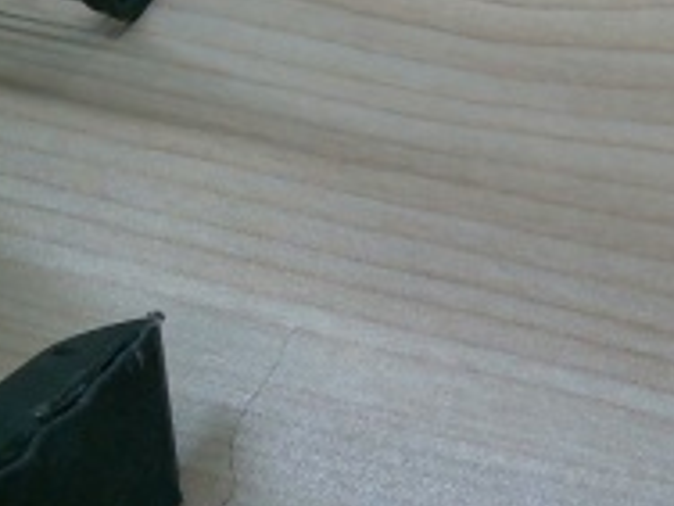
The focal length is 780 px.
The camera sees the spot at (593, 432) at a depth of 95 millimetres.
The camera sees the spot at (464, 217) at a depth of 114 millimetres.
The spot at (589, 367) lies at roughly 99 millimetres from the camera.
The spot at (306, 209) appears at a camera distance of 119 millimetres.
